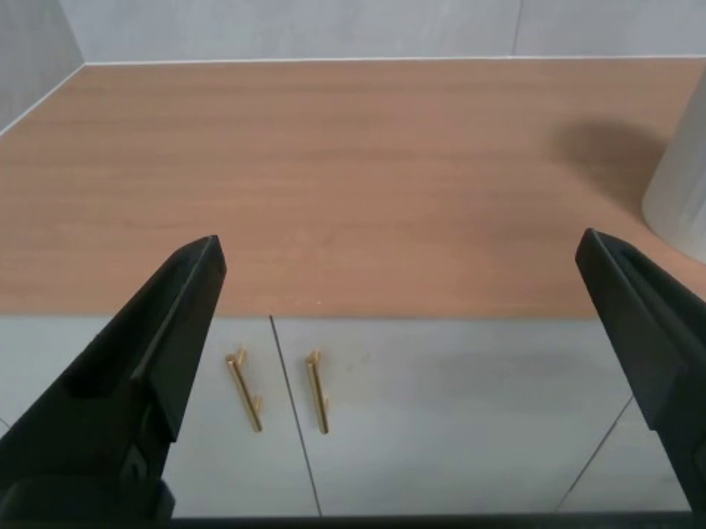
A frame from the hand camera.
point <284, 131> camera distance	25.8 inches
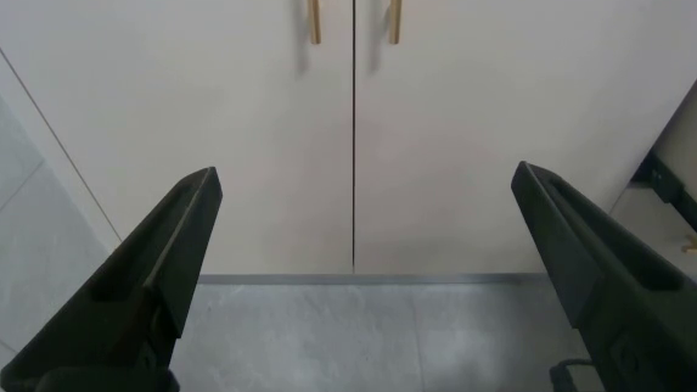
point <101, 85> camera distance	17.7 inches
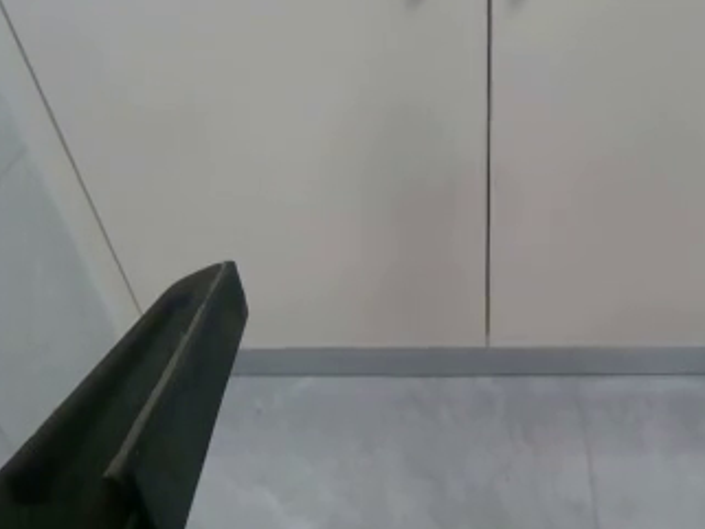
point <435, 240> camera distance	29.5 inches
